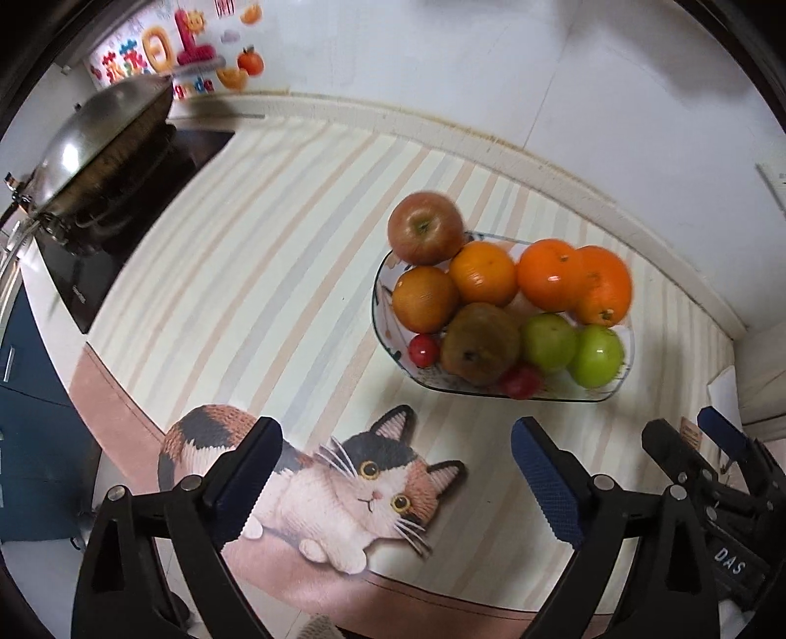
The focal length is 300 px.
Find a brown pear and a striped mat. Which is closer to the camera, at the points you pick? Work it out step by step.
Brown pear: pixel (479, 343), depth ≈ 20.0 cm
Striped mat: pixel (255, 255), depth ≈ 29.8 cm
Comparison: 20.0 < 29.8
Closer to the camera: brown pear
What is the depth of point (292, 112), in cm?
37.8
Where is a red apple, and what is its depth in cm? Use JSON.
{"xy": [425, 227], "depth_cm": 21.2}
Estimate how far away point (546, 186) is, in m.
0.33
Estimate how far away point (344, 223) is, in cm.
31.4
